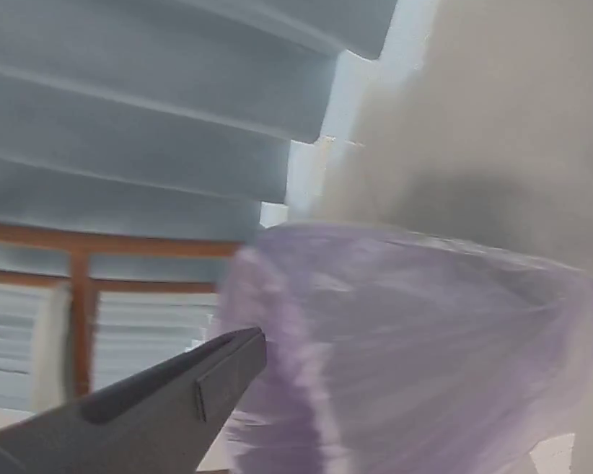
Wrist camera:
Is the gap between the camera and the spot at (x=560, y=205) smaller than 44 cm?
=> Yes.
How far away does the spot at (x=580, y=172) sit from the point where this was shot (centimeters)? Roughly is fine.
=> 25
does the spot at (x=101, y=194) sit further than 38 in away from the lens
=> No.
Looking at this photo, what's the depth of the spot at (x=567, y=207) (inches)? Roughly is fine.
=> 10
